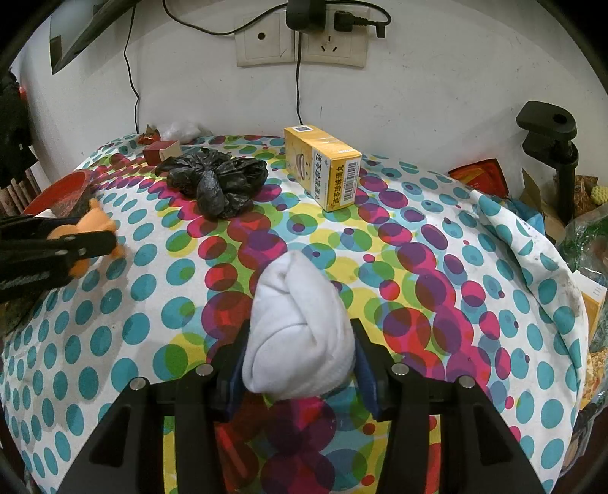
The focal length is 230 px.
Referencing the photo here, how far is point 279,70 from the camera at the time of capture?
22.4 centimetres

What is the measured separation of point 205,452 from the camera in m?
0.039

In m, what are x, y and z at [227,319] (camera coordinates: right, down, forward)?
(-0.043, 0.034, 0.133)

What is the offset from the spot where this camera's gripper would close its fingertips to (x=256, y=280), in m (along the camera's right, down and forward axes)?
(-0.029, -0.025, 0.022)

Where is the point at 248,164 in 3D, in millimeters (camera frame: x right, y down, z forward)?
(-43, -82, 181)

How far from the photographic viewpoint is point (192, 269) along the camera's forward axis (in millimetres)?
157

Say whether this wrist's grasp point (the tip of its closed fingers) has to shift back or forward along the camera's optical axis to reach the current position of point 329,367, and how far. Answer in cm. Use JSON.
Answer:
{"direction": "back", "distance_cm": 5.5}

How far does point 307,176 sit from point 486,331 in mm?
193

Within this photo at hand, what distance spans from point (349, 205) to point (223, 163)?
119 mm

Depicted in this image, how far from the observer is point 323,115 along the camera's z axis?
259mm

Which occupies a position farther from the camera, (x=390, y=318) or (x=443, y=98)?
(x=443, y=98)

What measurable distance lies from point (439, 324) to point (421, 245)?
0.228 ft

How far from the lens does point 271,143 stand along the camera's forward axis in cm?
28.8

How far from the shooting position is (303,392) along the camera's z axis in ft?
0.240

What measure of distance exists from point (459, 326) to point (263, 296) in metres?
0.128

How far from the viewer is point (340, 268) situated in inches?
6.14

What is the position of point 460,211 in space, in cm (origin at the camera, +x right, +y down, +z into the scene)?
(17.1, -5.4, 20.1)

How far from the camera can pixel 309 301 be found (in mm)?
83

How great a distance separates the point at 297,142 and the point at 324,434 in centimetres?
21.7

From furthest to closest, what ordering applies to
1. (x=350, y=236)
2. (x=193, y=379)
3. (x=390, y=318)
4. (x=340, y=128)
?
(x=340, y=128) → (x=350, y=236) → (x=390, y=318) → (x=193, y=379)

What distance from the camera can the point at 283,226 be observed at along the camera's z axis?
0.602 ft

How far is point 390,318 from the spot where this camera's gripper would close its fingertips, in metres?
0.054

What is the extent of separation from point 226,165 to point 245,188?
3.0cm

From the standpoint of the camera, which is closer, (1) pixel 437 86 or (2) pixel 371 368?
(2) pixel 371 368

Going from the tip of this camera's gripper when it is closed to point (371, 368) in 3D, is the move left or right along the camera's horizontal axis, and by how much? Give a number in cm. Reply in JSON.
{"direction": "right", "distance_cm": 2.4}

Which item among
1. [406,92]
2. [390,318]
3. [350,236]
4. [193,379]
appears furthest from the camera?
[406,92]

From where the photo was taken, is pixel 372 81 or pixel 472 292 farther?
pixel 372 81
